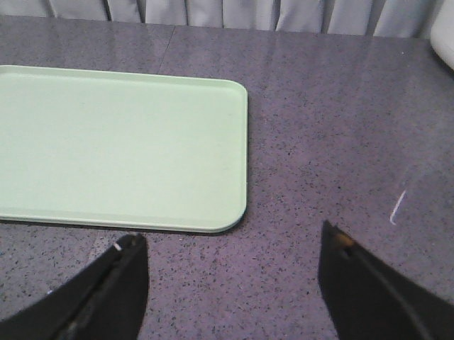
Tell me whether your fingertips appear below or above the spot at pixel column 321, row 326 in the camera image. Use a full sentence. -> In the camera image, the fingertips are above the spot at pixel column 321, row 326.
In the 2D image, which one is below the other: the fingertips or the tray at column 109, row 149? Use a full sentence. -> In the 2D image, the fingertips are below the tray at column 109, row 149.
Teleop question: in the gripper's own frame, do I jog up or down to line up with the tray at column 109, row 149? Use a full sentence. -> For pointing at the tray at column 109, row 149, the required vertical shift in gripper coordinates is down.
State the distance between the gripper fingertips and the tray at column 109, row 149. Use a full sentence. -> The straight-line distance between the gripper tips and the tray at column 109, row 149 is 313 mm.
